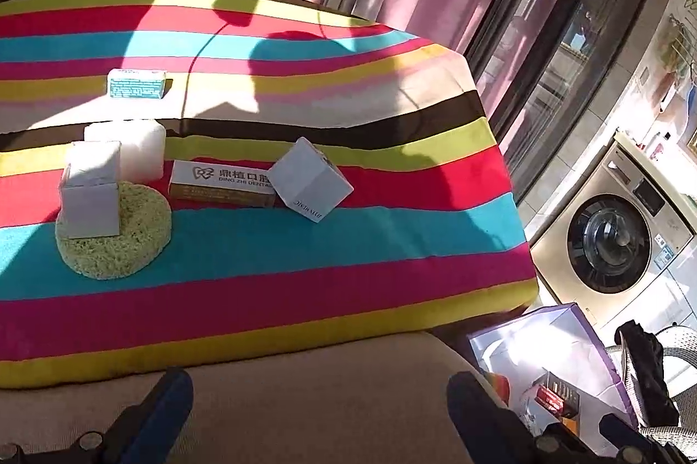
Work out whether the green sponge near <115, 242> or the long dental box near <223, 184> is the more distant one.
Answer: the long dental box
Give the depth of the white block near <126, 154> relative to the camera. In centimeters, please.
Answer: approximately 19.2 centimeters
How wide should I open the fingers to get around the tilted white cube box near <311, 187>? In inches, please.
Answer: approximately 2.1 inches
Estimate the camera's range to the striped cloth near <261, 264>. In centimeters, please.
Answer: approximately 20.8 centimeters
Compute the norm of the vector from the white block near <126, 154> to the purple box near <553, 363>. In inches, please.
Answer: approximately 23.3 inches
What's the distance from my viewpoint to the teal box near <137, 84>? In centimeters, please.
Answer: approximately 28.8 centimeters
